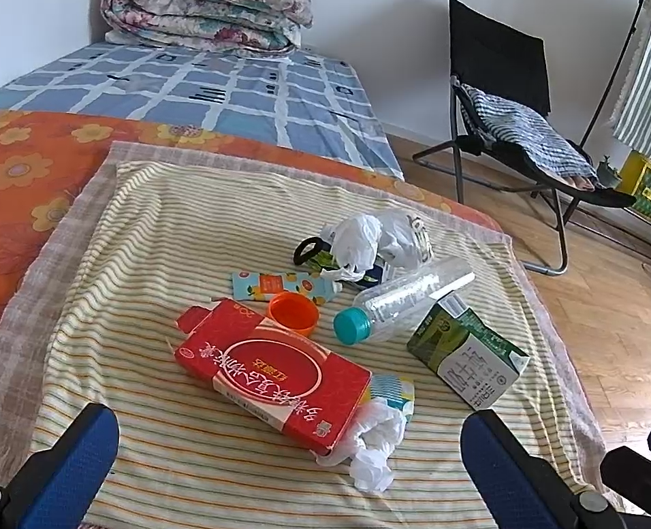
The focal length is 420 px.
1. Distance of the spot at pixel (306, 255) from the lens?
It's about 439 mm away.
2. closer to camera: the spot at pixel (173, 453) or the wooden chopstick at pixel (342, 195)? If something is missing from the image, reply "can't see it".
can't see it
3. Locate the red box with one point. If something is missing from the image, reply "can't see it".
(274, 380)
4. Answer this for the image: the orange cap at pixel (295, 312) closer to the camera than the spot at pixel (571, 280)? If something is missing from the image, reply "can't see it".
yes
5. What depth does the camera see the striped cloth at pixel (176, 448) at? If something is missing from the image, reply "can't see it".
The depth is 262 mm.
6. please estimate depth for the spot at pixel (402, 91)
I'd say 1856 mm.
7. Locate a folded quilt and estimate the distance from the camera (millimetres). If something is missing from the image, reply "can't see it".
(210, 9), 1202 mm
